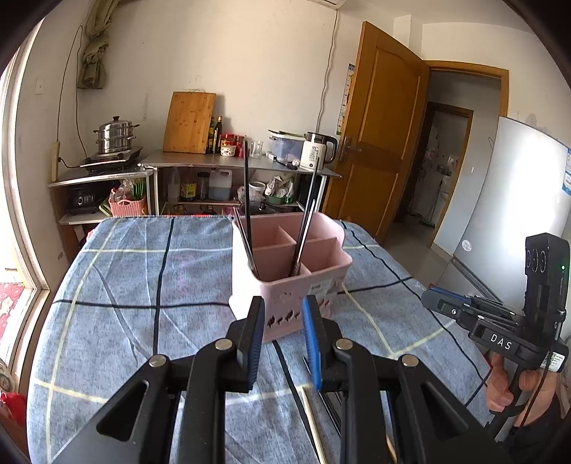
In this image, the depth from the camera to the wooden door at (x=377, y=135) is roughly 134 cm.
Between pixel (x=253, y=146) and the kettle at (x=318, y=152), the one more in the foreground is the kettle at (x=318, y=152).
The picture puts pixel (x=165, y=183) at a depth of 126 cm.
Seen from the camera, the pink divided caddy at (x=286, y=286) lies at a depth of 24 cm.
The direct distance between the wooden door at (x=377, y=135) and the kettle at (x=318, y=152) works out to 57 cm.
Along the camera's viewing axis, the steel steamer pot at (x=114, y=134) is 83 cm out.
